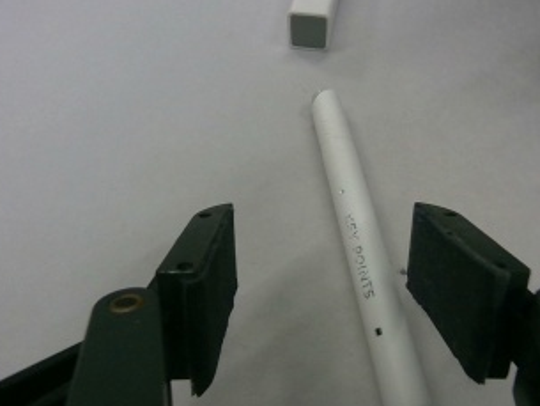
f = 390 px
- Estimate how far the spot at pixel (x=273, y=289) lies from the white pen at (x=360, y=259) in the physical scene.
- 0.030 meters
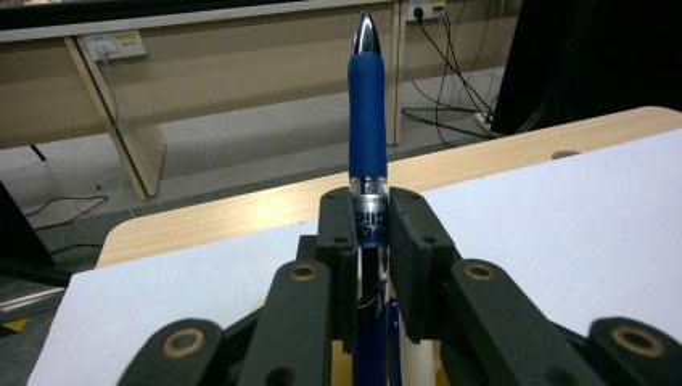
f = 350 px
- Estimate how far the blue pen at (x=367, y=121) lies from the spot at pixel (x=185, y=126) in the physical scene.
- 2.392 meters
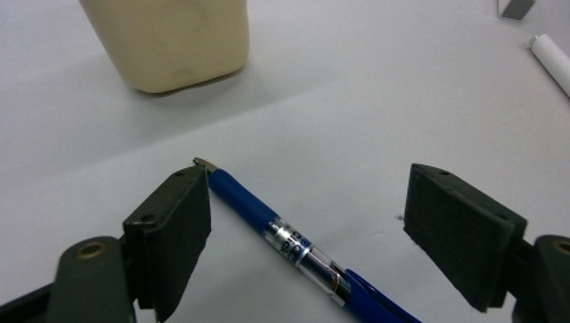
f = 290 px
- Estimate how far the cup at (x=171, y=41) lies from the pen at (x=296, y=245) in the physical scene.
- 0.121 meters
